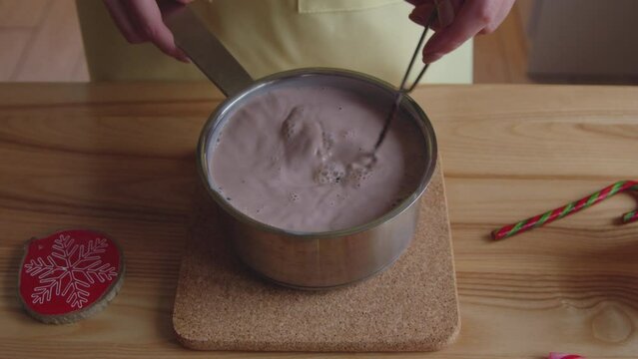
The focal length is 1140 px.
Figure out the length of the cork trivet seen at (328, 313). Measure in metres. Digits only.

0.192

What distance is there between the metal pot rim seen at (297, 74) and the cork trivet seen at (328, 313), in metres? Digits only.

0.178

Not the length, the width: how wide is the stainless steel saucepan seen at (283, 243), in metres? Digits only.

0.155

